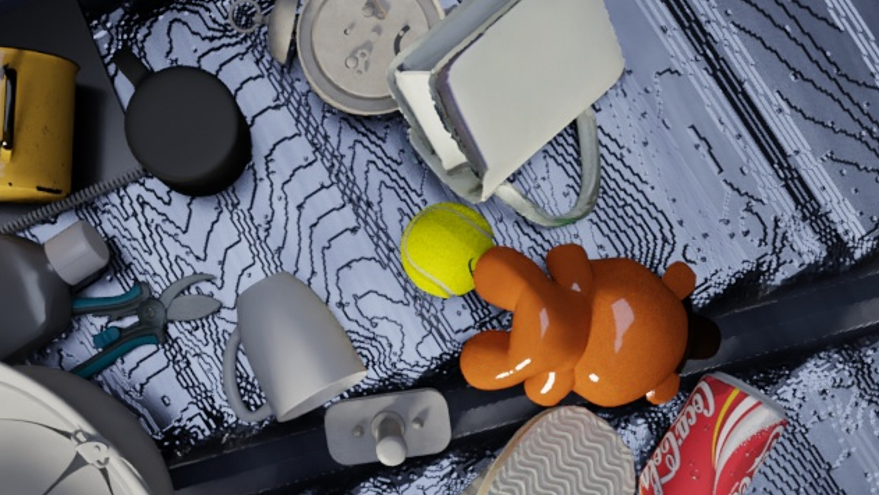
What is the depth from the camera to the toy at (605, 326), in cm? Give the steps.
Edges: (478, 295), (719, 336)
Actual span across the line of sight ≈ 16.5 cm
Span in pixels = √((719 - 478)² + (336 - 295)²) = 244 px
Focal length ≈ 1280 px
Depth = focal length · actual span / span in pixels = 1280 · 16.5 / 244 = 86.6 cm
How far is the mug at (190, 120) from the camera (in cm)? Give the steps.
Edges: (188, 66), (188, 195)
Actual span across the line of sight ≈ 9.0 cm
Span in pixels = 195 - 66 = 129 px
Depth = focal length · actual span / span in pixels = 1280 · 9.0 / 129 = 89.3 cm
